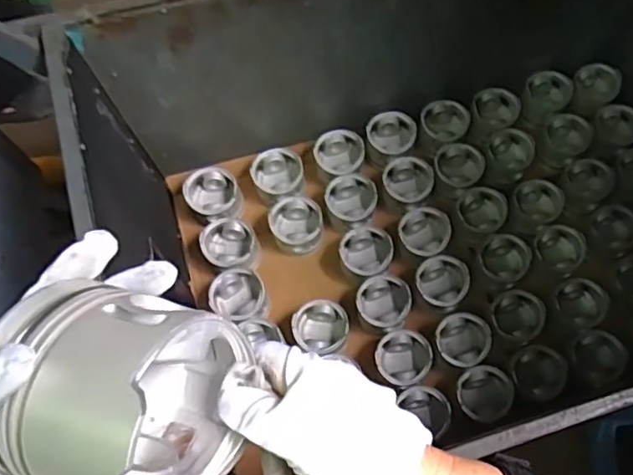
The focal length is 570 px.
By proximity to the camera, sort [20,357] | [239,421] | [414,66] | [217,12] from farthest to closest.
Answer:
1. [414,66]
2. [217,12]
3. [239,421]
4. [20,357]

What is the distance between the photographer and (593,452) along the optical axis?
1.043 metres

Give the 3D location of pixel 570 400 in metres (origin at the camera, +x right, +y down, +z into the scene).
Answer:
(0.471, 0.302, 0.973)

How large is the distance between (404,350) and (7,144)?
0.877 m

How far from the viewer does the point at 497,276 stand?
41.83 inches

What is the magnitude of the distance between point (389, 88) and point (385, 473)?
0.966 meters

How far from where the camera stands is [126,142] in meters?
1.034

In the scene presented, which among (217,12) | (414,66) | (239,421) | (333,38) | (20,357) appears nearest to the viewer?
(20,357)

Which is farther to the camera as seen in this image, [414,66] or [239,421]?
[414,66]

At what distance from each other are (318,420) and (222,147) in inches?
38.55

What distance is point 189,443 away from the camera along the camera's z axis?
0.332 m

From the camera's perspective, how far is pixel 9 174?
1211 millimetres

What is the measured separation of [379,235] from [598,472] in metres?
0.640

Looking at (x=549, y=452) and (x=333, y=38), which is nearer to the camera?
(x=333, y=38)

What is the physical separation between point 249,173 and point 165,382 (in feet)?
2.943

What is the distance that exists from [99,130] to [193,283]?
0.385 m

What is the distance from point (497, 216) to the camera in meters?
1.127

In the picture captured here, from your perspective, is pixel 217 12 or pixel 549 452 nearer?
pixel 217 12

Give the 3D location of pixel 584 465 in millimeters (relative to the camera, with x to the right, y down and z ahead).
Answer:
(551, 467, 1067)

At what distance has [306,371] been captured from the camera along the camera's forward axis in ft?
1.014

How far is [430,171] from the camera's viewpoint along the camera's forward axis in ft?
3.750

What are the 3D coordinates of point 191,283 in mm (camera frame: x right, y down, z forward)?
(-242, 98, 1186)

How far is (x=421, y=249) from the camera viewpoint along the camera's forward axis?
1099 millimetres
